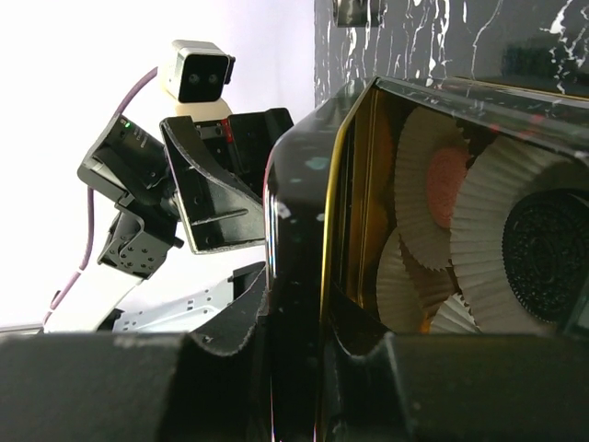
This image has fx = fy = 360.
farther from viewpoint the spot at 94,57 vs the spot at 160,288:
The spot at 160,288
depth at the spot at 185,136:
25.3cm
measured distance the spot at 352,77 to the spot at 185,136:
22.9cm
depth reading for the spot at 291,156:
8.8cm
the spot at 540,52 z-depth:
14.3cm
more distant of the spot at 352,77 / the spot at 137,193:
The spot at 352,77
